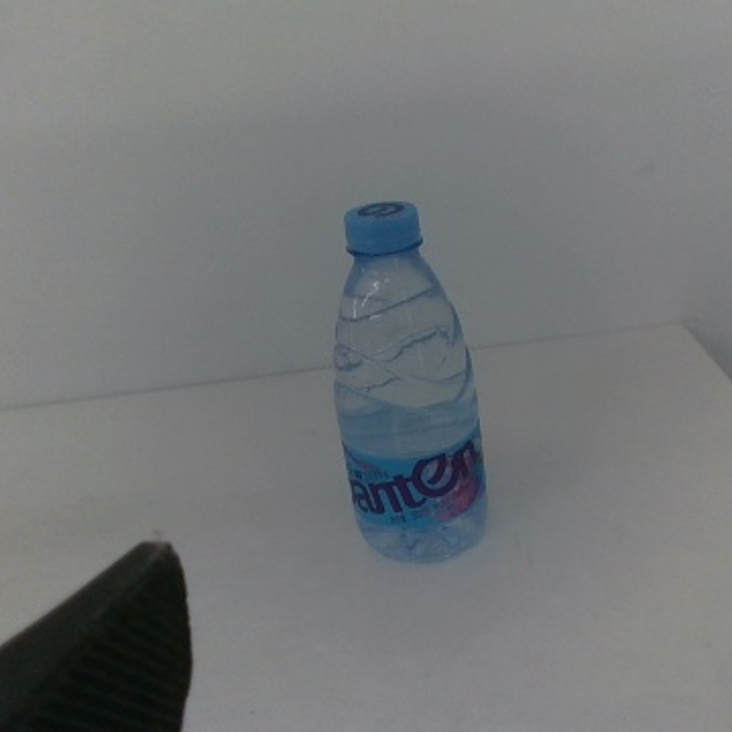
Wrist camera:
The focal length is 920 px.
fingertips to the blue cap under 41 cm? yes
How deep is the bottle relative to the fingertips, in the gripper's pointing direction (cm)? 26.7 cm.
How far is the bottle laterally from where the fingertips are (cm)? 1.4 cm to the left, approximately.
